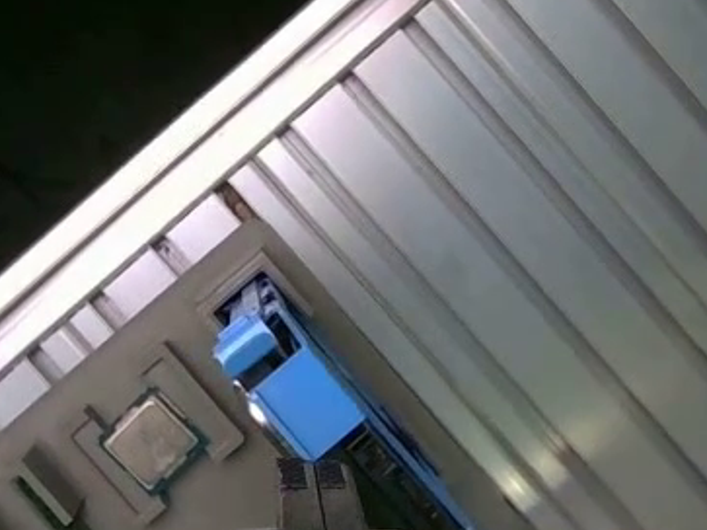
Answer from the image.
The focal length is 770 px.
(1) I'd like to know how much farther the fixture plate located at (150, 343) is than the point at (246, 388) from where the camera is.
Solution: Roughly 14.0 cm.
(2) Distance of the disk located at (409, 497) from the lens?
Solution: Looks like 22.5 cm.
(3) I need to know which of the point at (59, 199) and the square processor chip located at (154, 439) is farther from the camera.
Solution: I think the point at (59, 199).
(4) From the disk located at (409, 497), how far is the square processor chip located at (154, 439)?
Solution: It comes to 16.2 cm.
